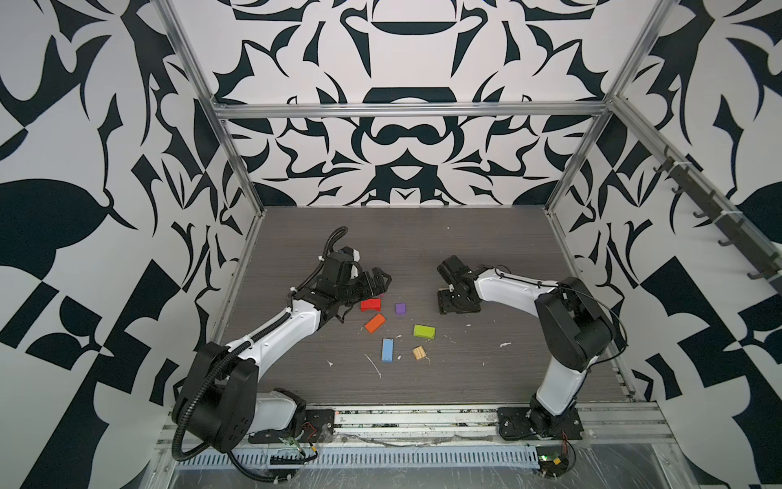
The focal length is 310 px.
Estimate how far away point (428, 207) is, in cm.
126.5
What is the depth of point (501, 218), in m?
1.260
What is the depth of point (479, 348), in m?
0.883
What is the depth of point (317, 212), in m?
1.255
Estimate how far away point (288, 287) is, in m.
0.659
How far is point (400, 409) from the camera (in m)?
0.786
